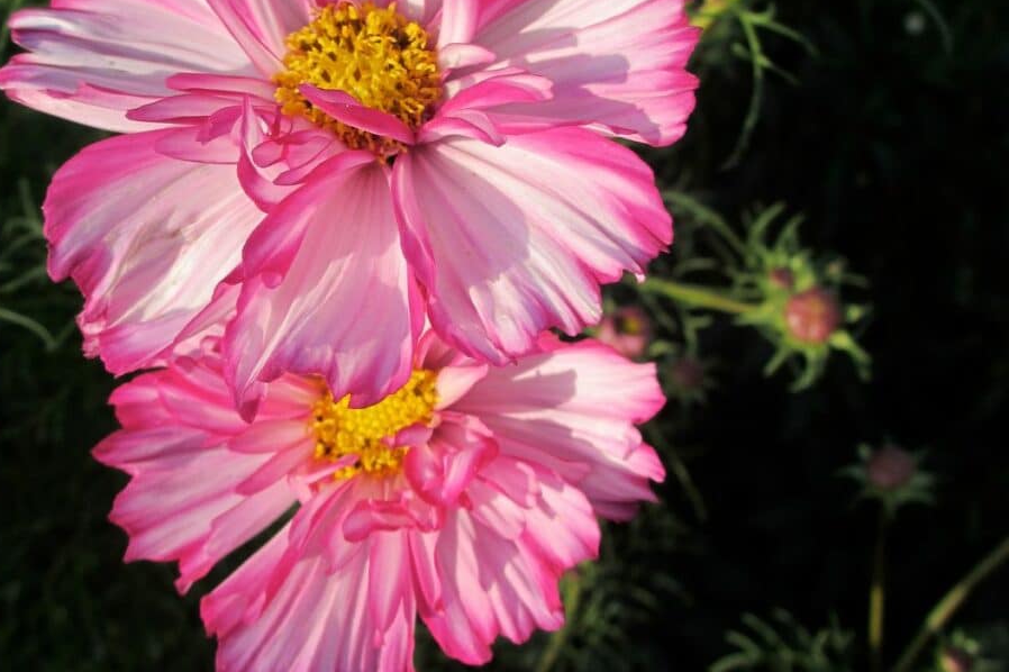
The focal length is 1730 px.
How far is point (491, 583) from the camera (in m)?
0.20
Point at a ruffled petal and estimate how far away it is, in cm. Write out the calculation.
Location: (525, 234)
Edge pixels: (410, 260), (661, 201)
Size in pixels = √((661 − 410)² + (260 − 201)²) = 258 px
Physical size ≈ 2.6 cm
Depth = focal length × physical size / size in pixels = 1730 × 2.6 / 258 = 17.4 cm
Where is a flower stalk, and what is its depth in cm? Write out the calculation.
Location: (699, 296)
Edge pixels: (643, 283), (755, 310)
Size in pixels = √((755 − 643)² + (310 − 283)²) = 115 px
Physical size ≈ 1.6 cm
Depth = focal length × physical size / size in pixels = 1730 × 1.6 / 115 = 24.1 cm
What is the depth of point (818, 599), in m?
0.35
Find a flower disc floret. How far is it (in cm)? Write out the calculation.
Location: (360, 67)
Edge pixels: (283, 61), (438, 73)
Size in pixels = √((438 − 283)² + (73 − 61)²) = 155 px
Physical size ≈ 1.8 cm
Depth = focal length × physical size / size in pixels = 1730 × 1.8 / 155 = 20.1 cm
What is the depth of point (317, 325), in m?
0.17
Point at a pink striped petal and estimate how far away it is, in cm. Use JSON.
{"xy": [117, 33], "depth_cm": 18.9}
